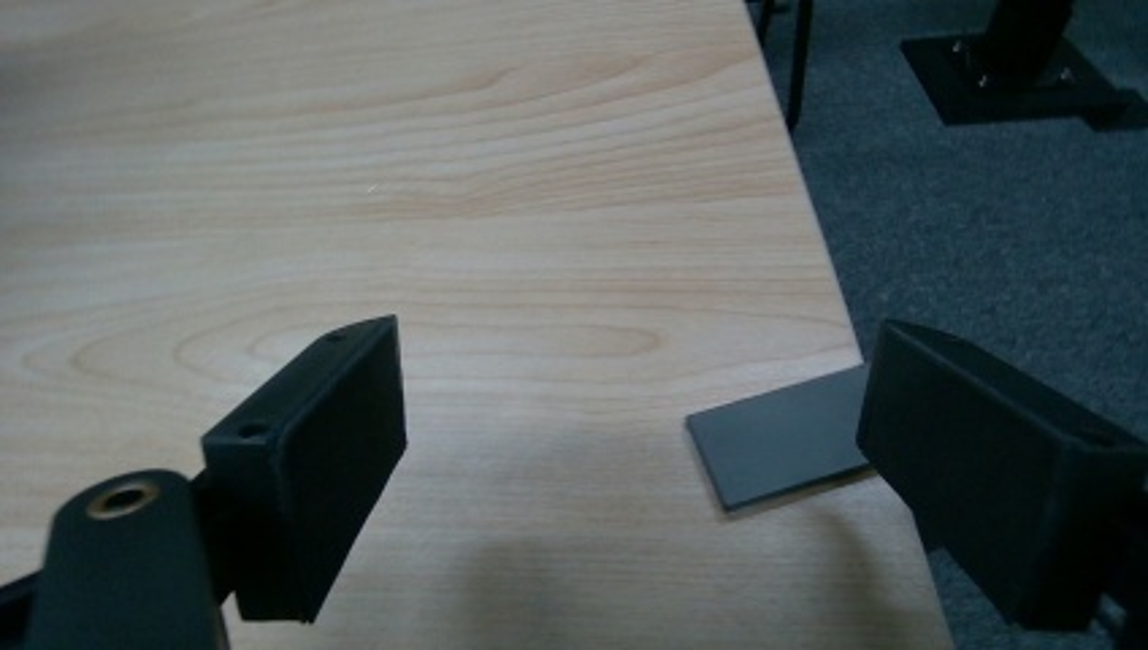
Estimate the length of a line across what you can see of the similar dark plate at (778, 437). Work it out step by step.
Actual size ≈ 2.1 cm
Edge pixels: (774, 391), (804, 486)
Apparent size = √((804 − 774)² + (486 − 391)²) = 100 px
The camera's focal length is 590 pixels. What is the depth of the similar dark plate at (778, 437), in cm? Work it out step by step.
Depth = focal length × actual size / apparent size = 590 × 2.1 / 100 = 12.4 cm
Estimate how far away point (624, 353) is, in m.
0.139
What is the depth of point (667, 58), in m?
0.218
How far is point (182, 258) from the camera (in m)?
0.180
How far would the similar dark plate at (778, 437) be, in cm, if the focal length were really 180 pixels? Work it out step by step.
Depth = focal length × actual size / apparent size = 180 × 2.1 / 100 = 3.8 cm
